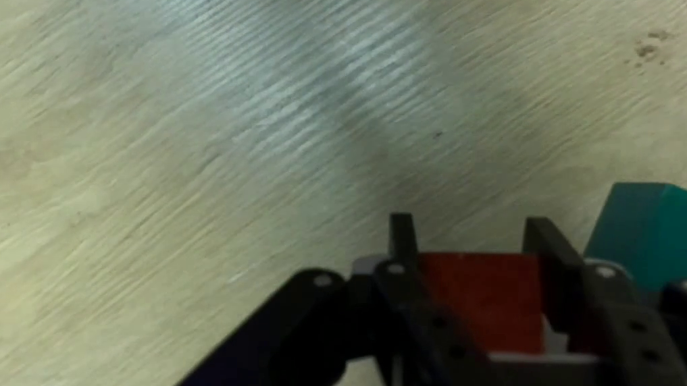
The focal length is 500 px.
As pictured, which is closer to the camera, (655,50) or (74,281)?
(655,50)

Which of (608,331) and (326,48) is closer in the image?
(608,331)

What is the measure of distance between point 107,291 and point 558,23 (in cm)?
27.0

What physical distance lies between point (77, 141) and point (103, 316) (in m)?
0.093

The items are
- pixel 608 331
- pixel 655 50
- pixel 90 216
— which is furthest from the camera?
pixel 90 216

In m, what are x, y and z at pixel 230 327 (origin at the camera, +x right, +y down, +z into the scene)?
(-0.059, 0.071, 0.262)

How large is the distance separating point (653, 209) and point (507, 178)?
0.071 meters

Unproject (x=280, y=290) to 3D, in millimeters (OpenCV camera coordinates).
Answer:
(-15, 23, 117)

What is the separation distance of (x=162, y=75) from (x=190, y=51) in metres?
0.019

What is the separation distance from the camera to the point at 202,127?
261 millimetres

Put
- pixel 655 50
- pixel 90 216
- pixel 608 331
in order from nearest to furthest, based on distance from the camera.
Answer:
pixel 608 331 < pixel 655 50 < pixel 90 216

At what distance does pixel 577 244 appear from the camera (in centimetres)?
24.4

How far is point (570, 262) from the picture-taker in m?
0.130

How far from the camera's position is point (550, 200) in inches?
9.68

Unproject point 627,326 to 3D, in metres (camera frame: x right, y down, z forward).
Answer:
(0.055, 0.026, 0.093)

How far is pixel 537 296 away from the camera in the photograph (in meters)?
0.141

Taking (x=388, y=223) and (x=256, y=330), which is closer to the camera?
(x=256, y=330)

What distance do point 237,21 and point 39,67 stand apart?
10.6 cm

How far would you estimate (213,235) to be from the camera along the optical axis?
0.262m

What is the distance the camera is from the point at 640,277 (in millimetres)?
187

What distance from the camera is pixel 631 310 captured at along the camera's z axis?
9.9cm

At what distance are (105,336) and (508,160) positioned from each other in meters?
0.230

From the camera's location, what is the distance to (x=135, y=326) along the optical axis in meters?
0.267
